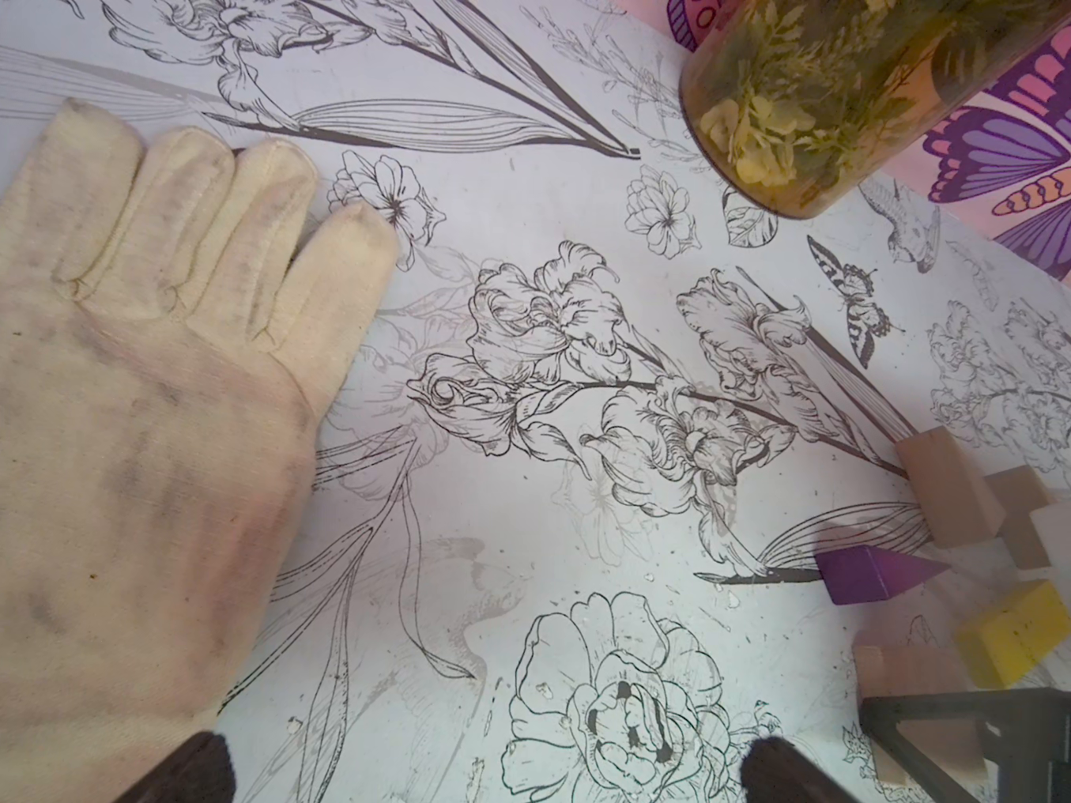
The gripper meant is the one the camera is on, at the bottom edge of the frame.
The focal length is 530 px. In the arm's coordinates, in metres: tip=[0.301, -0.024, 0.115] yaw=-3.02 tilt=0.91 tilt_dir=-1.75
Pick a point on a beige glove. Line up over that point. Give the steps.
Beige glove: pixel (44, 459)
Where the gripper would land: (383, 732)
Gap right in the picture ≈ -0.116 m
Gap up in the picture ≈ 0.078 m
Picture right, in the arm's axes = (cos(yaw), sin(yaw)) = (cos(-3.02), sin(-3.02)) = (-0.993, -0.121)
Picture up, in the arm's axes = (-sin(yaw), cos(yaw)) = (0.121, -0.993)
Move = gap right · picture right + gap up · picture up = -0.116 · (-0.993, -0.121) + 0.078 · (0.121, -0.993) = (0.125, -0.063) m
Target = tip + move = (0.301, -0.024) + (0.125, -0.063) = (0.426, -0.087) m
Distance to move = √(0.125² + (-0.063)²) = 0.140 m
Lined up to begin with (within 0.02 m)? 0.140 ≥ 0.02, so no
